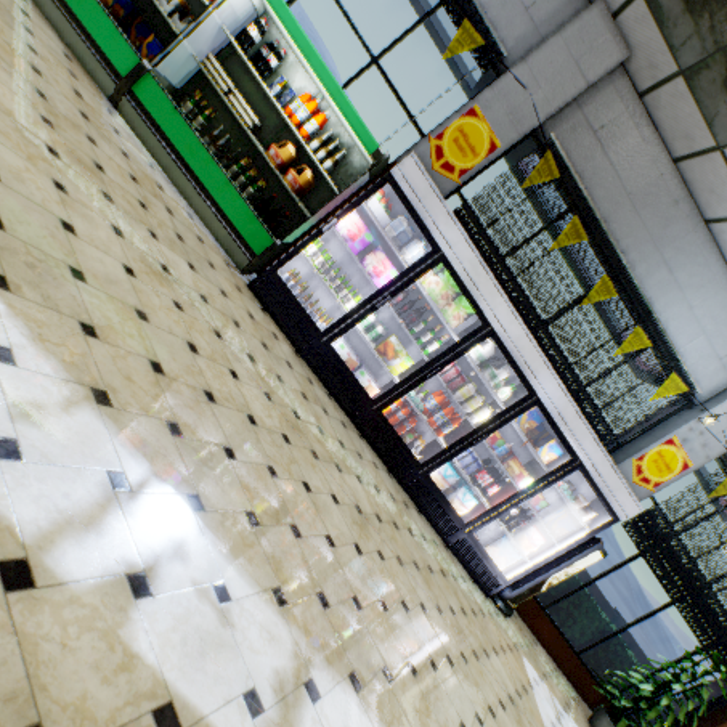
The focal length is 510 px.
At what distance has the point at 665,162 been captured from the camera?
6769 millimetres

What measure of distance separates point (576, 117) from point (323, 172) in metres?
3.21

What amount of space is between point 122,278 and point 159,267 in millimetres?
713

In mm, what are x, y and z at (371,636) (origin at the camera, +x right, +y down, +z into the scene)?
(48, 1675, 3006)

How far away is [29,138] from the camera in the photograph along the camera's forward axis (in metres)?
3.30

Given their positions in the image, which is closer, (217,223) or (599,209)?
(217,223)

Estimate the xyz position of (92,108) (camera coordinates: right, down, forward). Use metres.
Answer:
(-2.56, -2.38, 4.99)

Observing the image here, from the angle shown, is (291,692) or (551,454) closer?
(291,692)

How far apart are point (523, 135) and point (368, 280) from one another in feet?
8.16

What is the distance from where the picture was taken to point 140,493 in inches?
79.4

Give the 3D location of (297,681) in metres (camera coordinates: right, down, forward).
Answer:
(-0.29, 1.39, 2.11)

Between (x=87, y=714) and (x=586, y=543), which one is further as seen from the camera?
(x=586, y=543)

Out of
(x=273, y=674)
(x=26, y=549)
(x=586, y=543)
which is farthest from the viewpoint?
(x=586, y=543)

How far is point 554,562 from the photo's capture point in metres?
6.92

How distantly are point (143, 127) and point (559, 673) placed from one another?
9.69 metres

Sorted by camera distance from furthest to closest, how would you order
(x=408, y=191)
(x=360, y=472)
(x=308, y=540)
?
(x=408, y=191) → (x=360, y=472) → (x=308, y=540)

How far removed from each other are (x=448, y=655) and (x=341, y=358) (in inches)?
131

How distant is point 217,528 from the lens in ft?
7.64

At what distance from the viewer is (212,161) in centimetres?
575

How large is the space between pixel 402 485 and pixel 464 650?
7.40 ft

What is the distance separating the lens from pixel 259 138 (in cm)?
649

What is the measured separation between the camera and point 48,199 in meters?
2.99

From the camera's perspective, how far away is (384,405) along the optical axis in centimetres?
619
